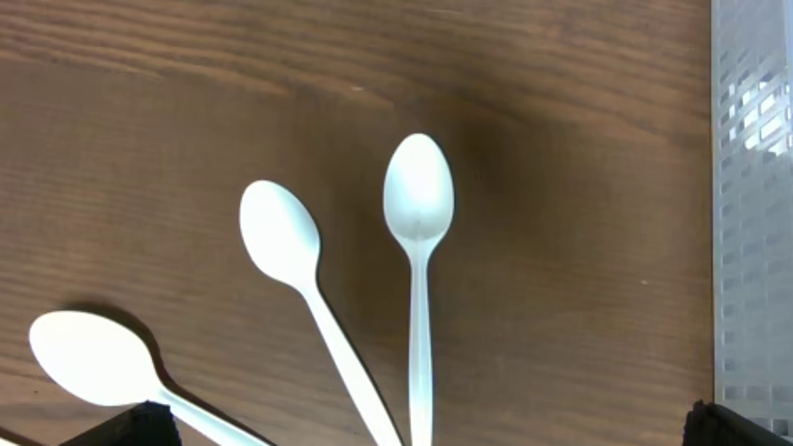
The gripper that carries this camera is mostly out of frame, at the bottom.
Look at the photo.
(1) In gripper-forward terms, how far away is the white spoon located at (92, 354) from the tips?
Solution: 14.2cm forward.
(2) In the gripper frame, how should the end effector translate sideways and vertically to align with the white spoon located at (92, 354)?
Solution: The in-plane displacement from the gripper axis to the white spoon located at (92, 354) amounts to 16.4cm to the left and 9.5cm down.
